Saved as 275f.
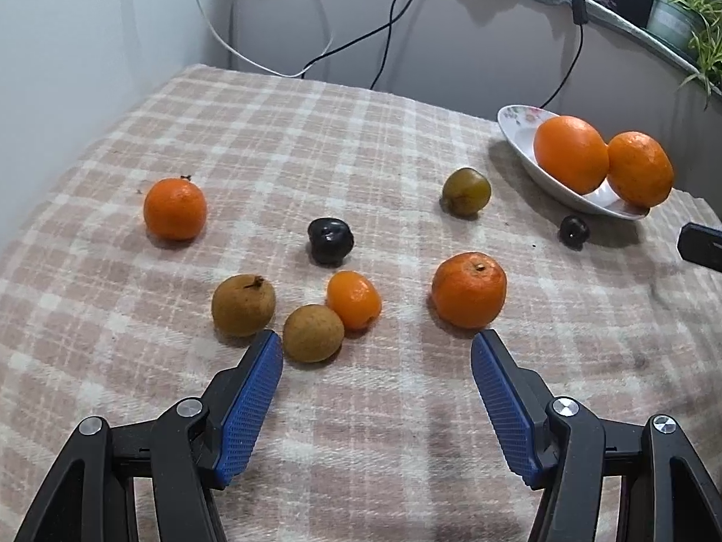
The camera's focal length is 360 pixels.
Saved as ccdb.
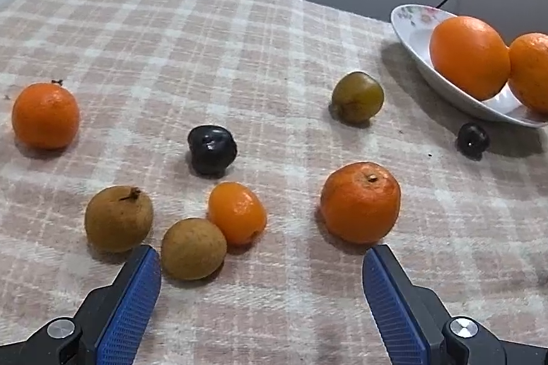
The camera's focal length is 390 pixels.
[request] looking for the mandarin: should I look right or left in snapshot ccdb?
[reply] right
